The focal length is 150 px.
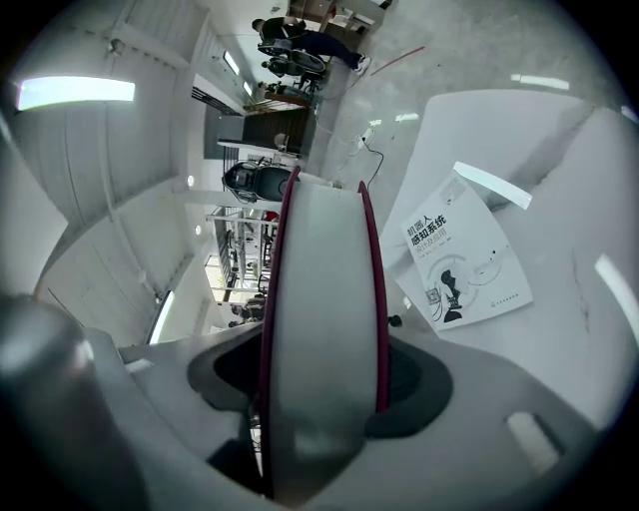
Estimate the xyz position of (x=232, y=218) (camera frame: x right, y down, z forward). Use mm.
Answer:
(-1436, -565, 2414)

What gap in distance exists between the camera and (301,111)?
3.467 m

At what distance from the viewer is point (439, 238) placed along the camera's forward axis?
0.259 meters

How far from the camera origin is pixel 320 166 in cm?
267.4

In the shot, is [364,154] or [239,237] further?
[239,237]

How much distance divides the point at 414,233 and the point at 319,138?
9.260 feet

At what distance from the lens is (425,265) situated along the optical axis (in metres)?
0.289

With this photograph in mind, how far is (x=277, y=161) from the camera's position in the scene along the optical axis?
160.14 inches

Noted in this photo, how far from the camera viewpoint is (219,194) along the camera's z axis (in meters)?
2.624

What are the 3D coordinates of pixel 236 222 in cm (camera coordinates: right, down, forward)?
(-140.3, -50.9, 250.3)

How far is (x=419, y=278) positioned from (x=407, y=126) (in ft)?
3.734

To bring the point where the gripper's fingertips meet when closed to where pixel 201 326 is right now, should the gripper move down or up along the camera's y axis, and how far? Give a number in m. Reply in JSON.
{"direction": "down", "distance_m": 2.203}

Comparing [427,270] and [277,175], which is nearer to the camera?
[427,270]

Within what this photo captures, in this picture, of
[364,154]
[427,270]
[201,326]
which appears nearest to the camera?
[427,270]

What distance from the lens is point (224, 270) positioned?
3.293 metres

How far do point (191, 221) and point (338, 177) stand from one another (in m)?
3.301

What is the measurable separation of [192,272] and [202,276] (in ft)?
1.953

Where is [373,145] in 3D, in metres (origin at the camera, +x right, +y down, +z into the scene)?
(0.543, -0.968, 1.173)

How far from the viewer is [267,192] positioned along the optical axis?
1367 millimetres

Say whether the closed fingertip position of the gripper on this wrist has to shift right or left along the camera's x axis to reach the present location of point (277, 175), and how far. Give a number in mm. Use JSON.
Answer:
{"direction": "left", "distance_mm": 352}

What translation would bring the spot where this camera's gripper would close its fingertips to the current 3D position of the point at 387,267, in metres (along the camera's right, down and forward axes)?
(0.223, -0.001, 0.312)

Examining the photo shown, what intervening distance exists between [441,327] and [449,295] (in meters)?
0.069

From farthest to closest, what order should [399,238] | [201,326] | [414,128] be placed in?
[201,326] → [414,128] → [399,238]

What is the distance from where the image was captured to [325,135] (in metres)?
2.307

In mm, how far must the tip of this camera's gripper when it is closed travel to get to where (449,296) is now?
296

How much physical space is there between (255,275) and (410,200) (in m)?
3.607
